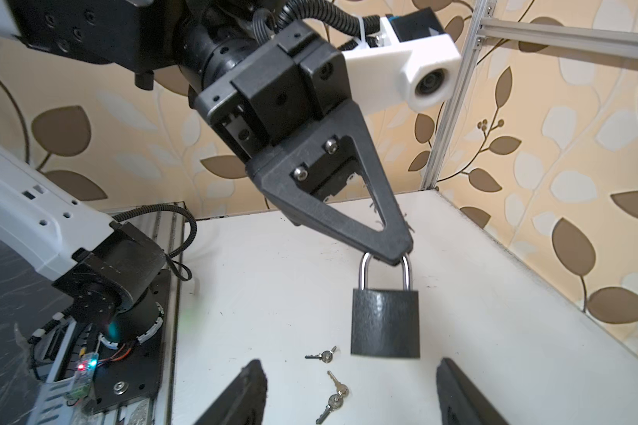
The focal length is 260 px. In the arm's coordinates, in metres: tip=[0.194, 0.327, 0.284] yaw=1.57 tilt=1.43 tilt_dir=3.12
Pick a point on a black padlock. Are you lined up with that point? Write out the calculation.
Black padlock: at (384, 323)
Going straight down, the gripper lands: below the picture
Offset right in the picture ≈ 0.017 m
Offset up in the picture ≈ 0.024 m
Picture right, in the arm's axes = (cos(yaw), sin(yaw)) = (cos(1.57), sin(1.57)) = (0.001, 1.000)
Picture up, in the arm's axes = (-sin(yaw), cos(yaw)) = (-1.000, 0.001)
Move = offset right × picture right + offset up × picture up = 0.017 × (0.001, 1.000) + 0.024 × (-1.000, 0.001) = (-0.024, 0.017) m
New position = tip + move = (0.194, 0.327) + (-0.024, 0.017) = (0.170, 0.344) m
Length of the move = √((-0.024)² + 0.017²) = 0.029 m
Lined up (within 0.02 m)? 0.029 ≥ 0.02, so no
